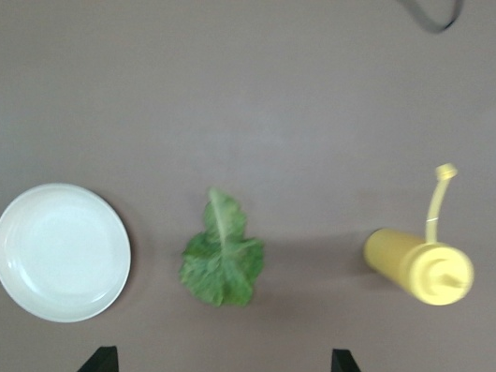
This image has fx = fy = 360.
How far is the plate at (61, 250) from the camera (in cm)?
52.6
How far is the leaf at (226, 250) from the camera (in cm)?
52.5
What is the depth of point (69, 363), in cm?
55.5
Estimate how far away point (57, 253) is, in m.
0.531
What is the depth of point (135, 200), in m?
0.528
